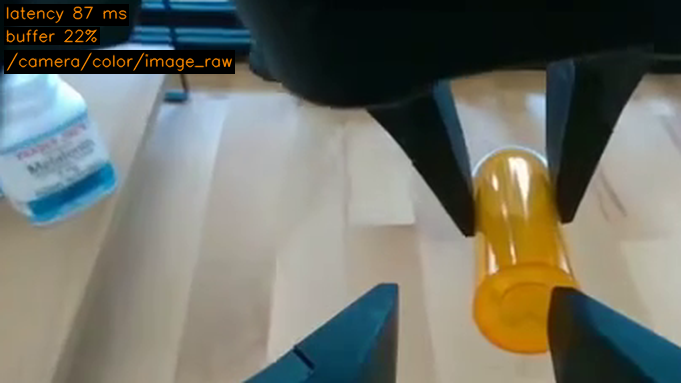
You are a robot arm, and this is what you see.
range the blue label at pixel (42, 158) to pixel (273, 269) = 141 mm
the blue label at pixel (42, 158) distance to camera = 295 mm
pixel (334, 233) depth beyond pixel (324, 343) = 307 mm
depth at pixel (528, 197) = 142 mm
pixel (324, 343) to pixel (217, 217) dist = 327 mm
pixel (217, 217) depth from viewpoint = 393 mm
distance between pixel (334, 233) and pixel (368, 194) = 45 mm
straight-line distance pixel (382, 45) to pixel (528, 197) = 102 mm
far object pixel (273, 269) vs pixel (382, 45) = Pixel (273, 269)
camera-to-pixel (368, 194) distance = 410 mm
